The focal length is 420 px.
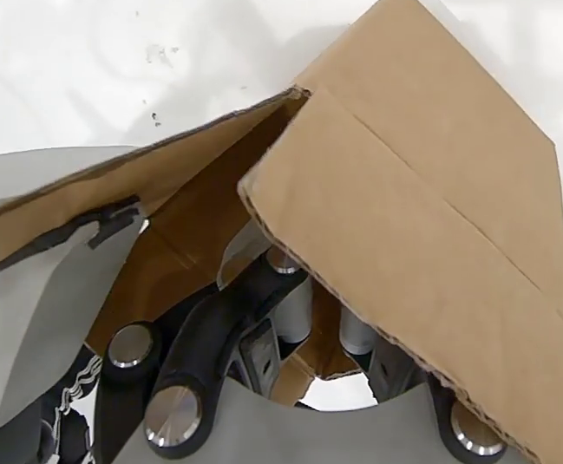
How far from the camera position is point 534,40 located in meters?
0.130

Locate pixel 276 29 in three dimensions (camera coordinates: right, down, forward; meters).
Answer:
(-0.005, -0.083, 0.168)

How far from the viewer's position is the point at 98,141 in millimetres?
242

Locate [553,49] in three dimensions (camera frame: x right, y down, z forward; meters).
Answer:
(0.096, -0.062, 0.129)

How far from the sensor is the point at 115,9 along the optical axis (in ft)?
0.635

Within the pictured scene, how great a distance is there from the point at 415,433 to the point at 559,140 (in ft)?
0.438

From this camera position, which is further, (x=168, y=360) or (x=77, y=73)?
(x=77, y=73)

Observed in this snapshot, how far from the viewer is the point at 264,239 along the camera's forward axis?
0.315ft

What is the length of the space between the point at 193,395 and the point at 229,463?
0.40 inches

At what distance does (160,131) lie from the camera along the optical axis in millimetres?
222

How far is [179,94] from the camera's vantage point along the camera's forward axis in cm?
20.6

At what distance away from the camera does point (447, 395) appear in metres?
0.066

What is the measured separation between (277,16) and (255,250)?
0.378 feet

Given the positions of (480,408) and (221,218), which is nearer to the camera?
(480,408)

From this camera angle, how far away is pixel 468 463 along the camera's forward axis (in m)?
0.060

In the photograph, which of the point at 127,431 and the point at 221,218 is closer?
the point at 127,431

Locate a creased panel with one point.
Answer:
(434, 209)

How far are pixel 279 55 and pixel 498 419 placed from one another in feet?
0.507
